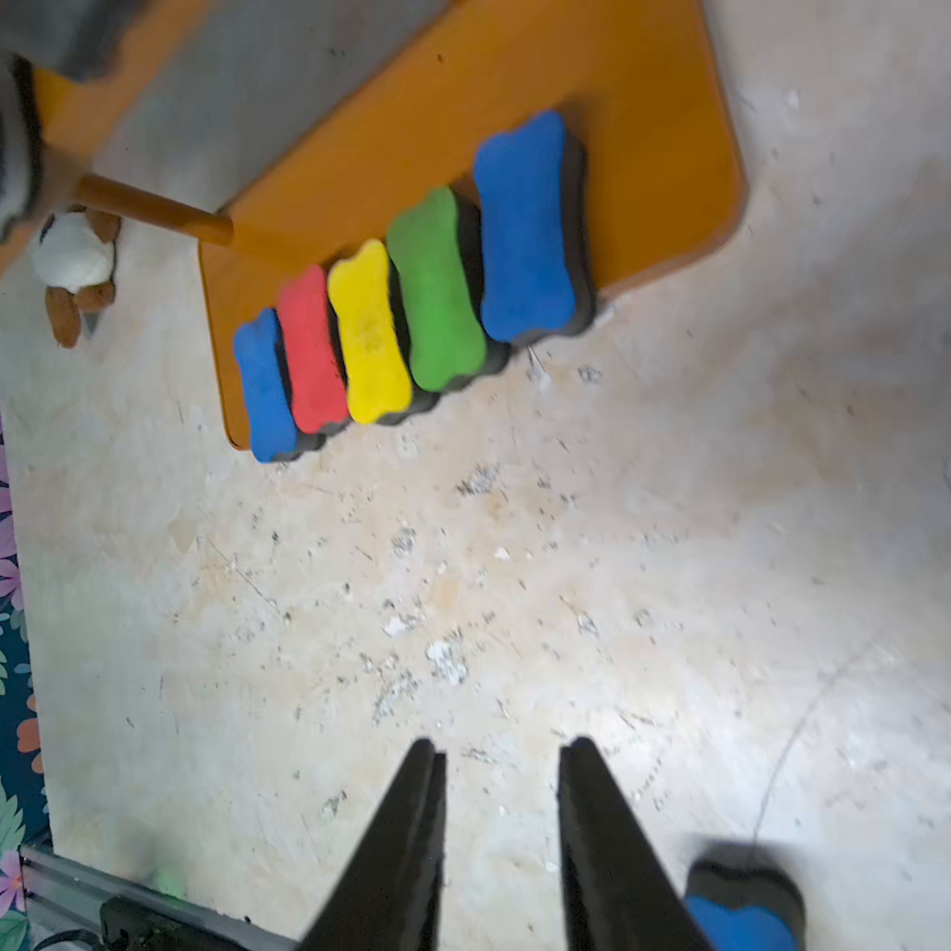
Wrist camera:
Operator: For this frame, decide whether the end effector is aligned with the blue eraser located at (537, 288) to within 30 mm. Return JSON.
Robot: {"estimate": false}
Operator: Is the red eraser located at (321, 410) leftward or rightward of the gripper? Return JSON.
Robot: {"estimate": "left"}
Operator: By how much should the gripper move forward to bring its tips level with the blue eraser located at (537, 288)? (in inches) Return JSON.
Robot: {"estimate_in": 4.9}
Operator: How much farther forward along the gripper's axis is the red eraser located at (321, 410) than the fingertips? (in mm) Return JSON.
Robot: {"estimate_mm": 164}
